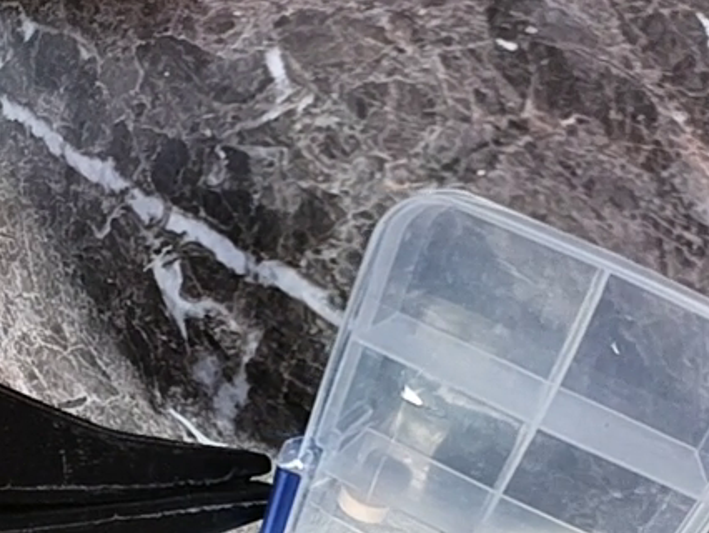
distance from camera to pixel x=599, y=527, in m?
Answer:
I'd say 0.095m.
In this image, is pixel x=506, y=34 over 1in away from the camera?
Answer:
Yes
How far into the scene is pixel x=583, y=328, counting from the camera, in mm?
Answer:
It's roughly 93mm from the lens.
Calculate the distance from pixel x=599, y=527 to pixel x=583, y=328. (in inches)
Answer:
Around 1.6in, point to point.
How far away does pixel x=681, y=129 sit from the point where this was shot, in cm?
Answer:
8.1cm.
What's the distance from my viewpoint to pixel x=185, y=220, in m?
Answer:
Approximately 0.124m.
